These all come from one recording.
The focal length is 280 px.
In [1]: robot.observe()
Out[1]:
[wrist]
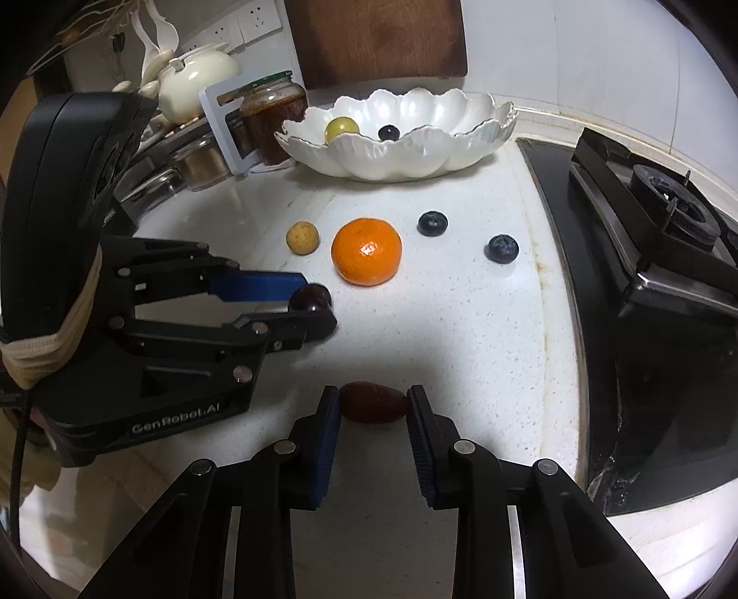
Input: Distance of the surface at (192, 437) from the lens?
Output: 13.7 cm
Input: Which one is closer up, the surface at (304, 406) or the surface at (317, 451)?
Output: The surface at (317, 451)
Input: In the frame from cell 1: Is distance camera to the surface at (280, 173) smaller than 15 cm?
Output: No
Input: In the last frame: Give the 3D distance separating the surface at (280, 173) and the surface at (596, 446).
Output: 44.4 cm
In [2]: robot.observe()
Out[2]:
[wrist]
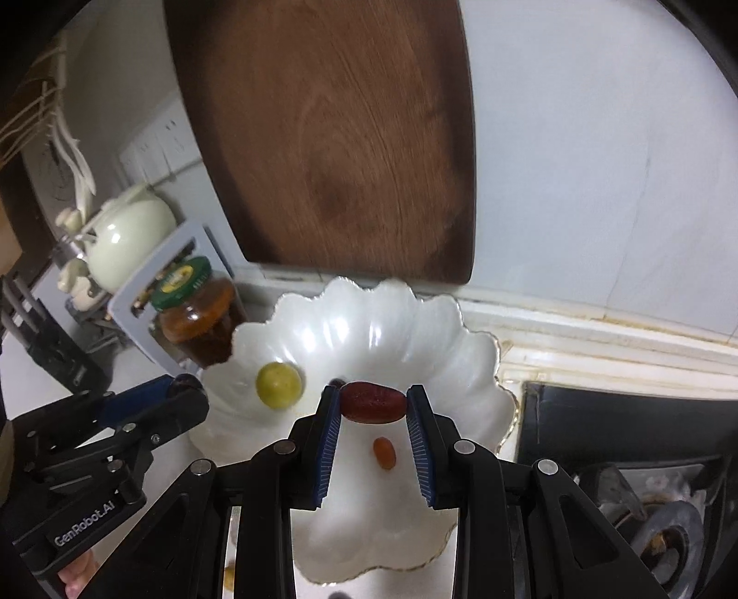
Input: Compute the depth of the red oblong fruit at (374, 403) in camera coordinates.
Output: 11.8 cm
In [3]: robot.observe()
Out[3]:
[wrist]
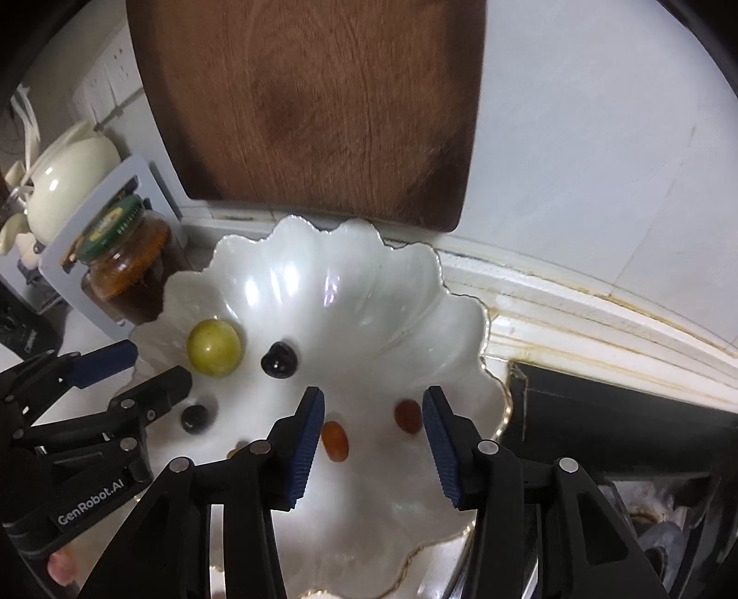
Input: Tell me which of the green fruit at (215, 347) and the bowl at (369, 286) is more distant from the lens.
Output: The bowl
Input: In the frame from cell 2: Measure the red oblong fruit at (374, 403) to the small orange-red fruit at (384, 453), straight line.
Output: 13.2 cm
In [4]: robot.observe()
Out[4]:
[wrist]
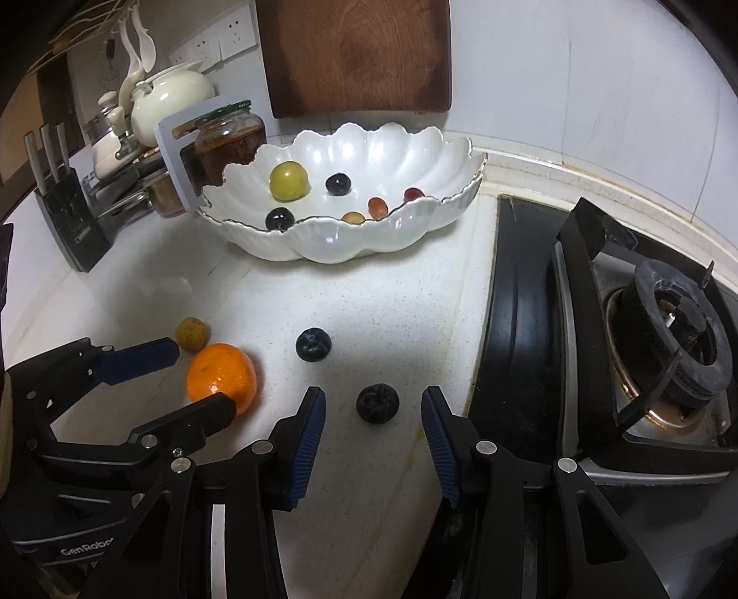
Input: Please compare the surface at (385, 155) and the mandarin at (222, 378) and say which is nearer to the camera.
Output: The mandarin at (222, 378)
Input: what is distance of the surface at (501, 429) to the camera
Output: 13.3 cm
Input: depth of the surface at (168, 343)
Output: 14.1 cm
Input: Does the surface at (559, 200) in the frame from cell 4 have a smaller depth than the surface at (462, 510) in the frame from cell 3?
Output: No
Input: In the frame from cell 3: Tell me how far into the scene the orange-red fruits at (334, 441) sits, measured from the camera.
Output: 18.1 cm
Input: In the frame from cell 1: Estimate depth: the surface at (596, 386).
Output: 10.9 cm
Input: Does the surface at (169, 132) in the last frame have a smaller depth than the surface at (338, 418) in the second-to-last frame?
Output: No
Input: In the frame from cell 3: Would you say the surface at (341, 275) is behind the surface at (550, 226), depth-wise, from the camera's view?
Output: Yes
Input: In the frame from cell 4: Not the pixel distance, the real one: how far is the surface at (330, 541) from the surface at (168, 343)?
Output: 14.4 cm
